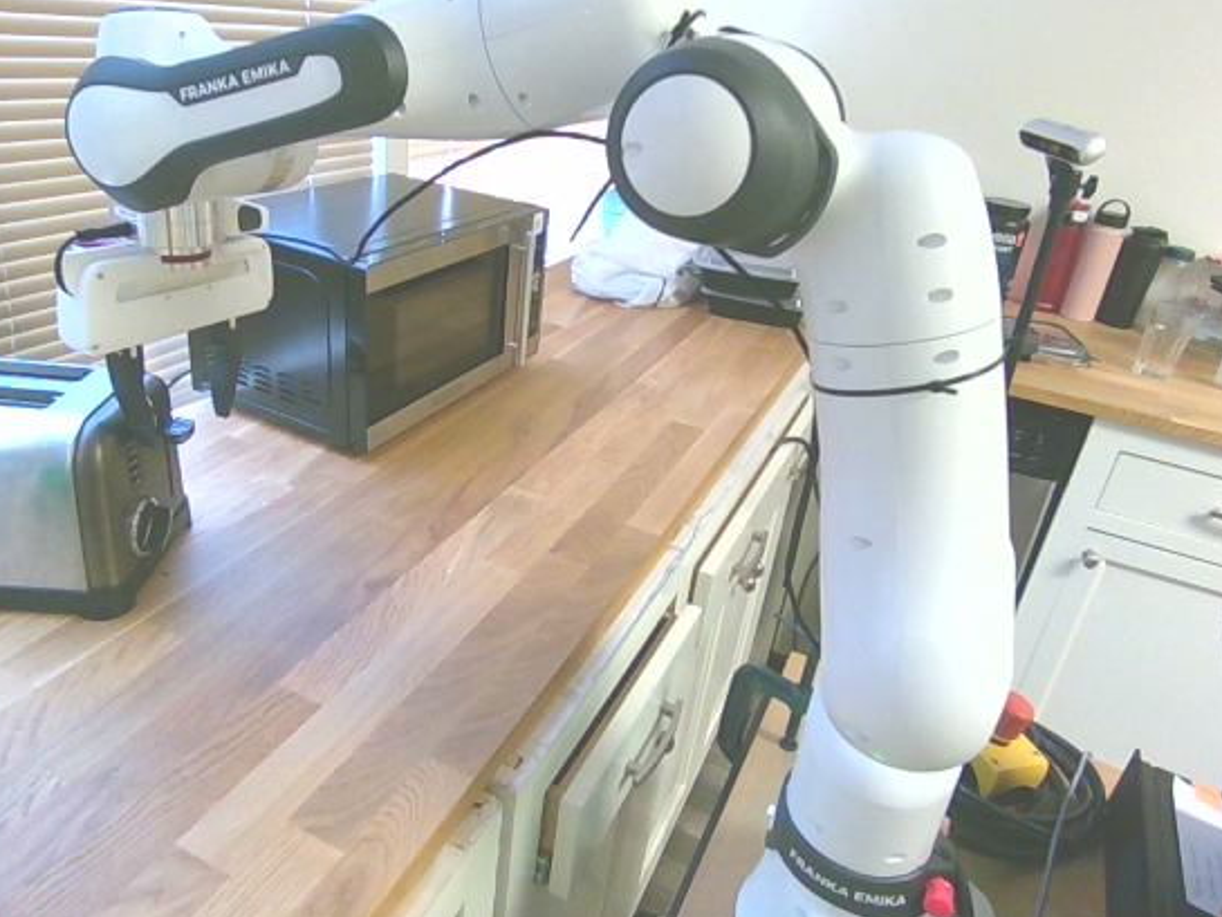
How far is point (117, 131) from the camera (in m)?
0.570
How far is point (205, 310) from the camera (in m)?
0.788
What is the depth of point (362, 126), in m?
0.550
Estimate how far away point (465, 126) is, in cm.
56.1
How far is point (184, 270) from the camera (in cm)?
76.1
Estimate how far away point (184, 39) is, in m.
0.663
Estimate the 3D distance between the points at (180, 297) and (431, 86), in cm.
35.2
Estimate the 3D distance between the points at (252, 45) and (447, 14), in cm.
12.1
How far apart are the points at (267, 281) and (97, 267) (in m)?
0.178
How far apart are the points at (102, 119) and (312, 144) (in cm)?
15.7
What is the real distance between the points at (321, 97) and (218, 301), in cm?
32.7
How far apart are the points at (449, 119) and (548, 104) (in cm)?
6.4
